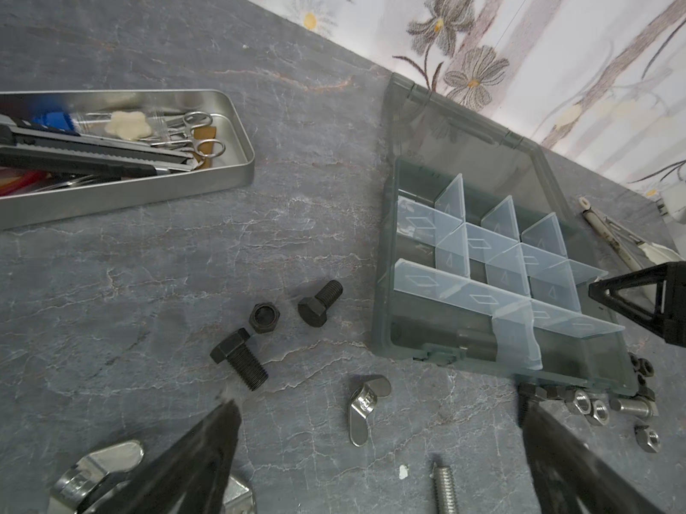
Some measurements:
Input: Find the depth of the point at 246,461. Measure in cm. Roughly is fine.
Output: It's roughly 21 cm from the lens.
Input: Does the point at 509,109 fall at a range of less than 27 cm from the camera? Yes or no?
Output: no
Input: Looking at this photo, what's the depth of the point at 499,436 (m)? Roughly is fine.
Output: I'd estimate 0.26 m.
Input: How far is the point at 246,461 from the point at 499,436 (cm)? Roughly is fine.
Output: About 22 cm apart.
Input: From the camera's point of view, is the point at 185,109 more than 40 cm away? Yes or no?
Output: no
